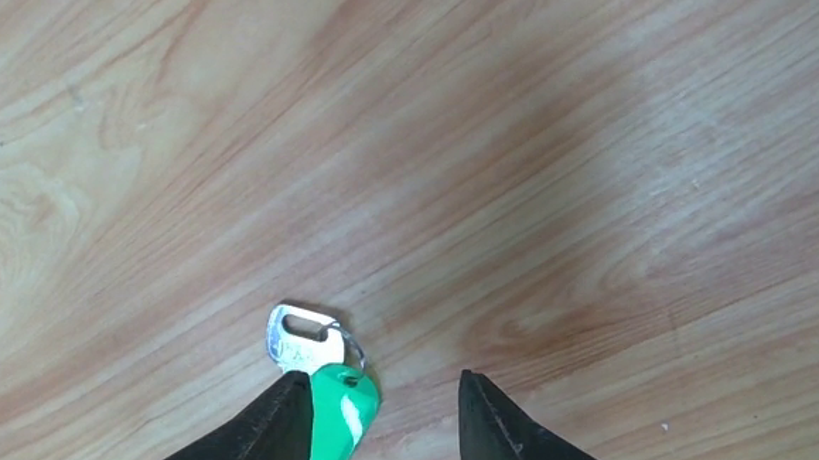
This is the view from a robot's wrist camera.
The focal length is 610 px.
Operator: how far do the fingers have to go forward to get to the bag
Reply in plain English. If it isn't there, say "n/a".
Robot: n/a
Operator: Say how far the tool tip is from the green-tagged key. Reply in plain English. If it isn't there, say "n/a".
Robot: The gap is 2.6 cm.
